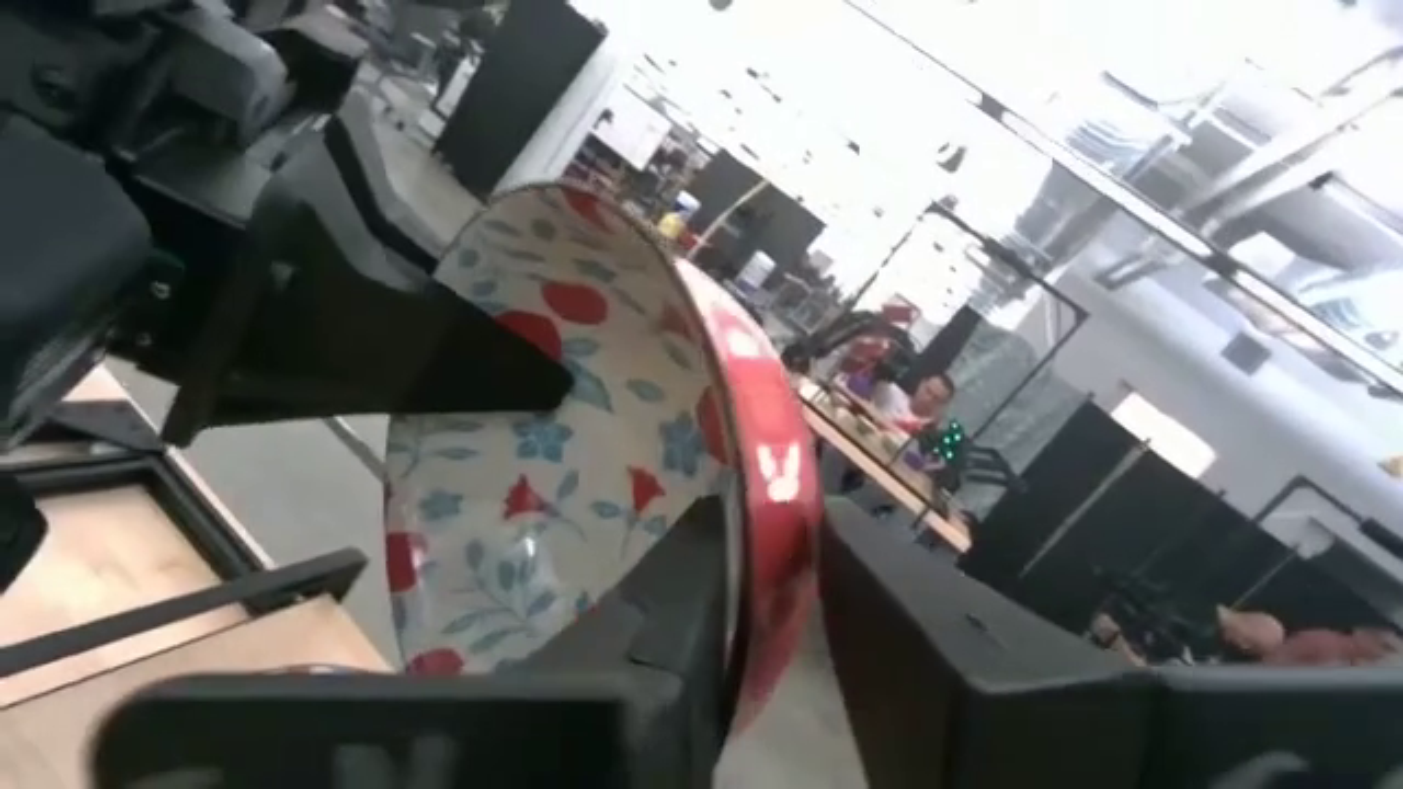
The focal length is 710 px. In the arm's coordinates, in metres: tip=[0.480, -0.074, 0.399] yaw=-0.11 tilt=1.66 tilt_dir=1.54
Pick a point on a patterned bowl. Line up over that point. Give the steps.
Patterned bowl: pixel (533, 496)
Where the gripper would land: (773, 519)
Error right in the image ≈ -0.027 m
Error up in the image ≈ 0.064 m
Image right, in the arm's axes = (cos(yaw), sin(yaw)) = (cos(-0.11), sin(-0.11)) = (0.994, -0.110)
Image up, in the arm's axes = (-sin(yaw), cos(yaw)) = (0.110, 0.994)
Move = error right · image right + error up · image up = -0.027 · (0.994, -0.110) + 0.064 · (0.110, 0.994) = (-0.020, 0.067) m
Goal = tip + move = (0.480, -0.074) + (-0.020, 0.067) = (0.460, -0.007) m
Distance to move = √((-0.020)² + 0.067²) = 0.070 m
Lined up to begin with (within 0.02 m)? 0.070 ≥ 0.02, so no
